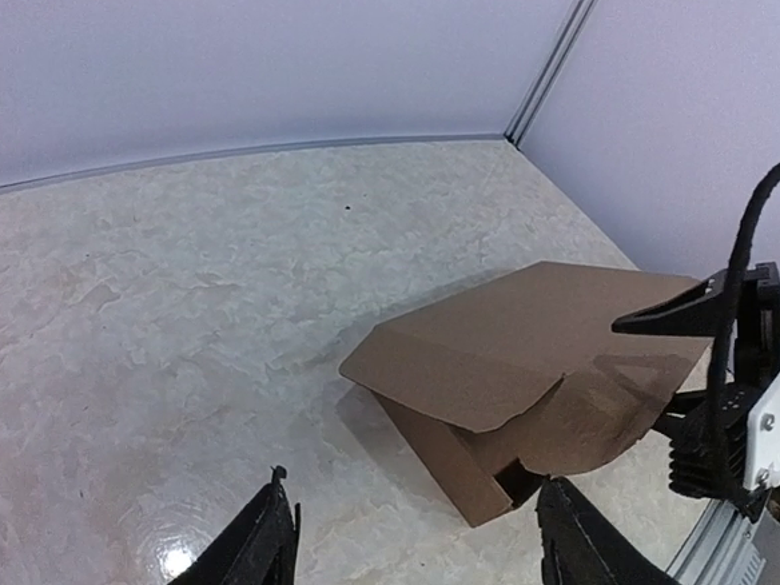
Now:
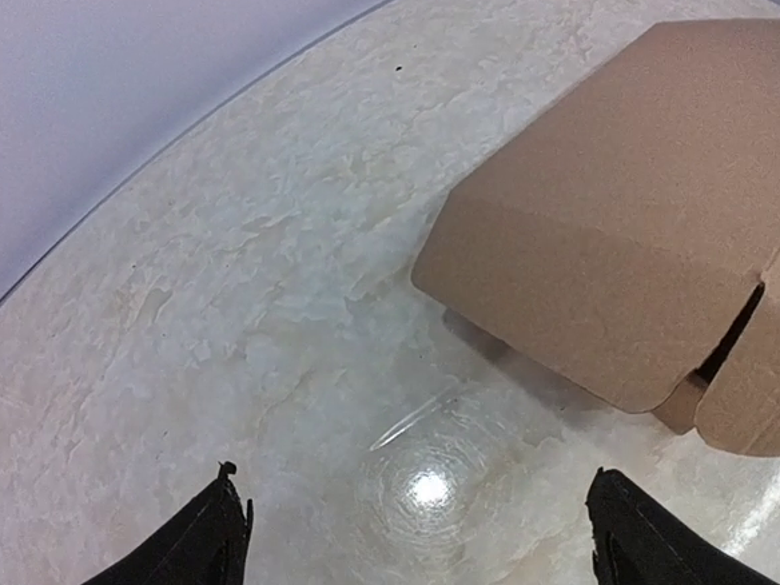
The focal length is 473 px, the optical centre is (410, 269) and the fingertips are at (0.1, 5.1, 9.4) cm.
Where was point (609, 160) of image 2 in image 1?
[488, 327]
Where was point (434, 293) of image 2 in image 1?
[356, 379]
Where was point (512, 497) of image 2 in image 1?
[355, 536]
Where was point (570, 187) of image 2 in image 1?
[460, 335]
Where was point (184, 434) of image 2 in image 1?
[105, 415]
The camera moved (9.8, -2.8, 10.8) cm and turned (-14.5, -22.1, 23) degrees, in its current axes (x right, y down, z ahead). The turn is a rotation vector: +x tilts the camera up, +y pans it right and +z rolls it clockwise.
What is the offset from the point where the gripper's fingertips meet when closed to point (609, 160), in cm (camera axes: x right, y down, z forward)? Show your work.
In image 1: (488, 327)
Lens distortion: too large to triangulate
Depth ≈ 21.2 cm
Right of the camera ≈ 9.7 cm
Down from the camera ≈ -5.3 cm
Offset = (right, down, depth) - fingertips = (9.7, -5.3, 21.2) - (0.1, 5.1, 9.4) = (9.6, -10.4, 11.8) cm
Would the fingertips close on that exact spot? no
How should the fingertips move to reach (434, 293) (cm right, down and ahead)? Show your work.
In image 1: (356, 379)
Lens distortion: small
Without the rotation = (356, 379) rotated by (14.5, 22.1, -23) degrees = (562, 236)
Parallax in x = 562 - 434 = 128 px
Pixels from centre = 562 - 410 = 152 px
Depth = (focal length × move right - pixels from centre × move ahead) / parallax = (473 × 9.8 - 152 × 10.8) / 128 = (4635.4 - 1641.6) / 128 = 2993.8 / 128 = 23.4 cm
Right of the camera = (x - centre x) × depth / focal length = (434 - 410) × 23.4 / 473 = 1.2 cm
Down from the camera = (y - centre y) × depth / focal length = (293 - 269) × 23.4 / 473 = 1.2 cm
Offset = (right, down, depth) - fingertips = (1.2, 1.2, 23.4) - (0.1, 5.1, 9.4) = (1.1, -3.9, 14.0) cm
Would the fingertips close on that exact spot? no
